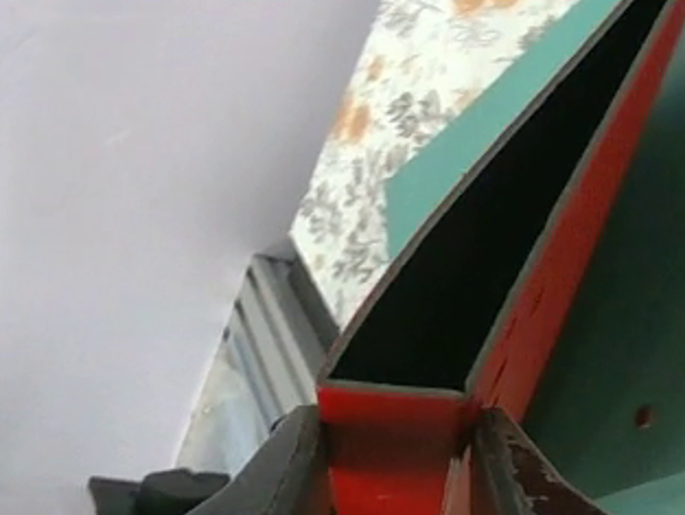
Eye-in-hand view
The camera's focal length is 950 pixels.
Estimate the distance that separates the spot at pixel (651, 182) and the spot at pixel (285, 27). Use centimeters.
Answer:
Around 40.5 centimeters, point to point.
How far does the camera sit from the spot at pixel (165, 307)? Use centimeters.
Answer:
It's 78.2 centimeters away.
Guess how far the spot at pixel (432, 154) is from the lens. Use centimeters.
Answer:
Close to 53.3 centimeters.
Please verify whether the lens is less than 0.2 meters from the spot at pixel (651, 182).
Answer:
No
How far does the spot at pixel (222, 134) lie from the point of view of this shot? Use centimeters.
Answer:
Depth: 72.6 centimeters.
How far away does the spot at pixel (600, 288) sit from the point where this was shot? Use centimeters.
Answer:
Roughly 36.7 centimeters from the viewpoint.
